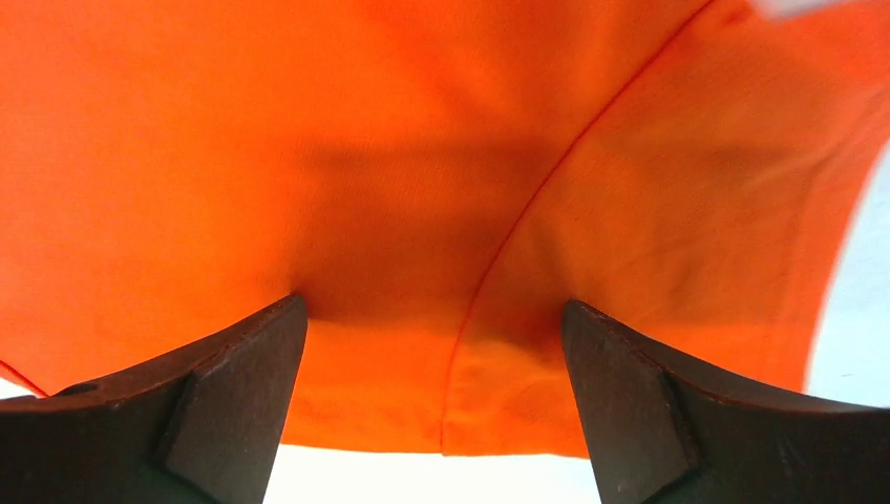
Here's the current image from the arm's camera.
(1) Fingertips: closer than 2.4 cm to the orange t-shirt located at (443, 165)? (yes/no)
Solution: No
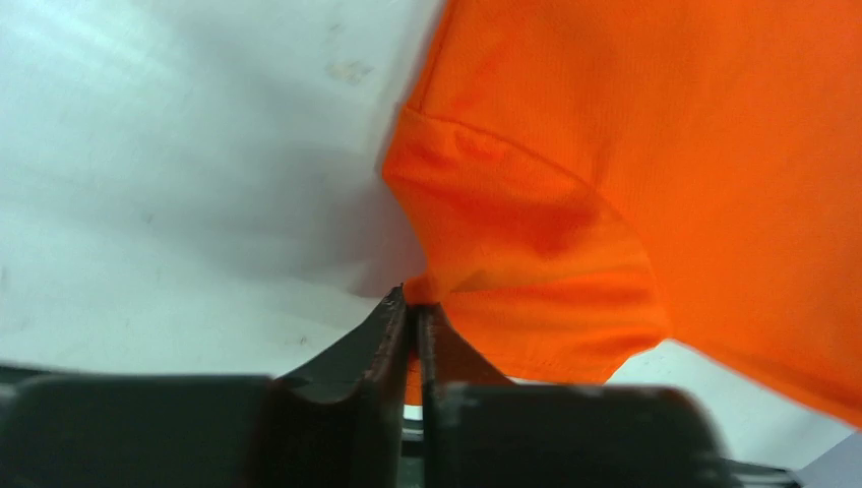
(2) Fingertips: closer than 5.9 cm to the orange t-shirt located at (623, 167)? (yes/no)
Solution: No
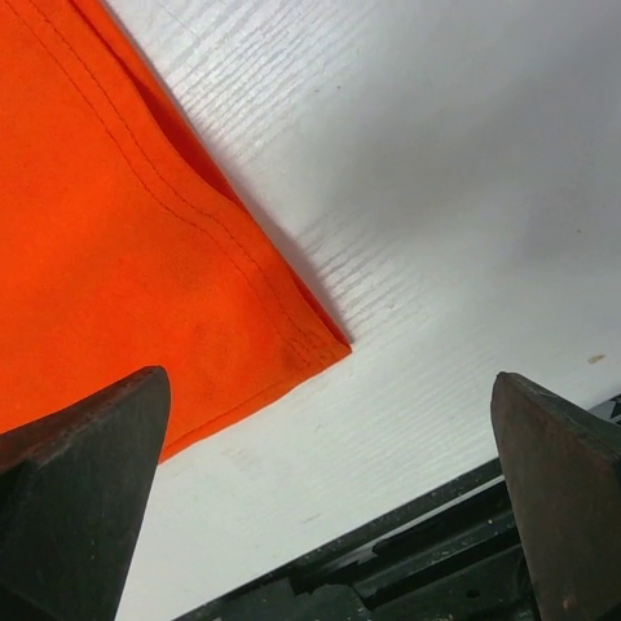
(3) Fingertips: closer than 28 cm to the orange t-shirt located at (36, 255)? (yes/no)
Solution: Yes
